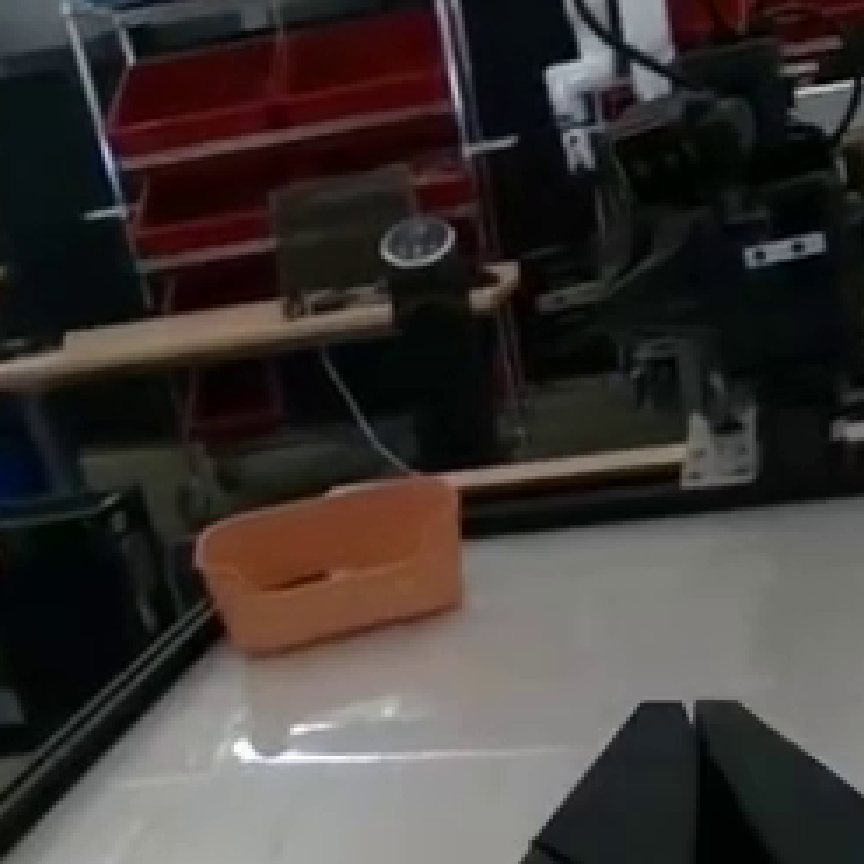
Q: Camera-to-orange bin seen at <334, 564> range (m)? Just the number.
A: 0.696
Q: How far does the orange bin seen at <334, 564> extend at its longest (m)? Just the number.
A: 0.143
